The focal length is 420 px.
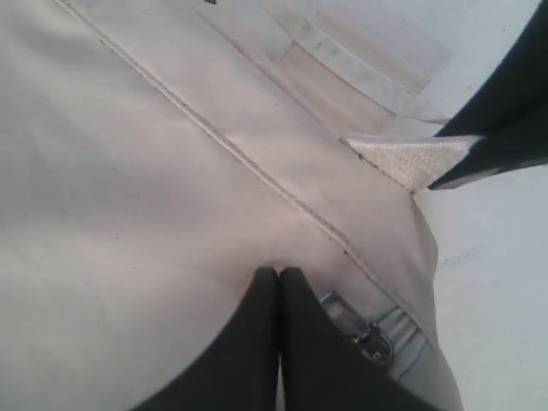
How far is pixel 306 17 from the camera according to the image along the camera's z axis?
1.102 feet

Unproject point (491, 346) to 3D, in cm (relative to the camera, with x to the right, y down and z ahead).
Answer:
(17.5, 12.8, 34.2)

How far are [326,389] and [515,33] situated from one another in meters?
0.419

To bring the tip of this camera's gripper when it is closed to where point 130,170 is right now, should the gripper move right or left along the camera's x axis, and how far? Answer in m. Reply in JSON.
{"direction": "left", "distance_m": 0.064}

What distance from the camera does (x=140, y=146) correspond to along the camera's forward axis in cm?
18.9

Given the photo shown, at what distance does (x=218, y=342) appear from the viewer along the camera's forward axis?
0.080 meters

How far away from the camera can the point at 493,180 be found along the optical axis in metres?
0.358

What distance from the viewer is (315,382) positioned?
0.217 ft

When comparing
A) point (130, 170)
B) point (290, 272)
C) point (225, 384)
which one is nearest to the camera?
point (225, 384)

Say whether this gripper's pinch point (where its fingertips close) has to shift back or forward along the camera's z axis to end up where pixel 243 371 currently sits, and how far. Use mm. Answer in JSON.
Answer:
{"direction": "back", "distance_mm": 50}

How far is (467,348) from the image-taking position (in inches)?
13.37

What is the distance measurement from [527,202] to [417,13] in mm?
188

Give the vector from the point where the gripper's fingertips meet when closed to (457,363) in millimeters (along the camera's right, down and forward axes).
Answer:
(145, 108, 218)

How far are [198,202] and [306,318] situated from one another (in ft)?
0.343

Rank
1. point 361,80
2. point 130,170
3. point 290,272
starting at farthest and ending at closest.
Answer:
point 361,80, point 130,170, point 290,272

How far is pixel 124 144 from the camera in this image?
190 mm

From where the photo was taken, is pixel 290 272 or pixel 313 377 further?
pixel 290 272

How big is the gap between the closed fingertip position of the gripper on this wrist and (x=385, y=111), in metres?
0.228

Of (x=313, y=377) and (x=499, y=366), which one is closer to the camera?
(x=313, y=377)

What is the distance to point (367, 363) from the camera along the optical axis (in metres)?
0.073

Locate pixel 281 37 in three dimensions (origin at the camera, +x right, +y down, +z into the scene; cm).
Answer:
(0.7, -11.6, 32.7)

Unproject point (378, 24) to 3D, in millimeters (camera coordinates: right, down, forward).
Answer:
(88, -134, 352)

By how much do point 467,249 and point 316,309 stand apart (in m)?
0.299

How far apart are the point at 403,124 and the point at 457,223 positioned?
0.343 ft

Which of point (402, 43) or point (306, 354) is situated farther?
point (402, 43)

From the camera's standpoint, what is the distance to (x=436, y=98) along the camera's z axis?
36.5cm
